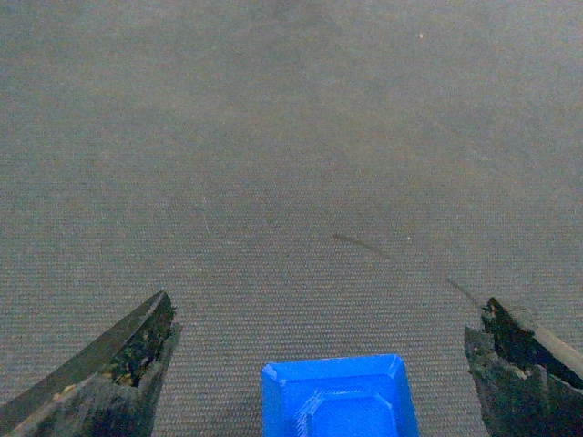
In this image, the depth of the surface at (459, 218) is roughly 23.5 cm.
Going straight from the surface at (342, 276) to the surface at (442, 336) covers 6.1 cm.
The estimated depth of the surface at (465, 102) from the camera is 30.8 cm.
